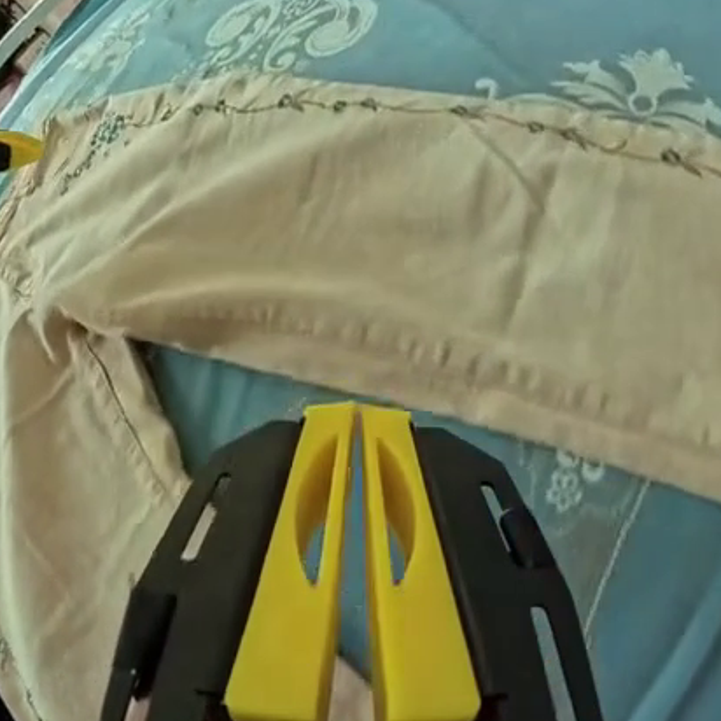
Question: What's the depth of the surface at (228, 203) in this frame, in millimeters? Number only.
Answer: 345

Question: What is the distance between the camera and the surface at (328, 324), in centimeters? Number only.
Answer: 28.0

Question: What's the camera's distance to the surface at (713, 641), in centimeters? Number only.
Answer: 17.1

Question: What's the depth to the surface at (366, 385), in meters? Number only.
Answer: 0.273

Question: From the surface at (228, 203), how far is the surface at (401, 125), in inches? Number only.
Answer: 5.3

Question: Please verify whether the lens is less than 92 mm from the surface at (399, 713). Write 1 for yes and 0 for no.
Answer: 1

